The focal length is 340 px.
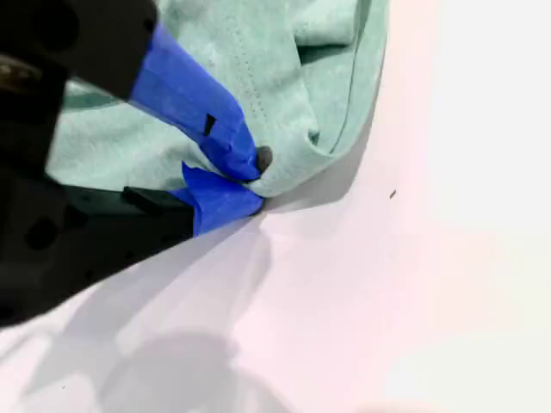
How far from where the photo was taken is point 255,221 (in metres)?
0.141

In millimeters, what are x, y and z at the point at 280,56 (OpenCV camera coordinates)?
(1, -57, 124)

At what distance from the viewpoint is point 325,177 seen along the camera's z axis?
136 mm

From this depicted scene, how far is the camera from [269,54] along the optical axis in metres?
0.125

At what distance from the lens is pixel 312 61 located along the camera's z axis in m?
0.132

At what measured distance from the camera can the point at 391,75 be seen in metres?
0.136

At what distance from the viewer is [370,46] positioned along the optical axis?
0.410 ft

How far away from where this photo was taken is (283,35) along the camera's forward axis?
0.124 metres

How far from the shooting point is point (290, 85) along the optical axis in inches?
4.91

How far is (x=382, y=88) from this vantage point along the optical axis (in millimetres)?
136
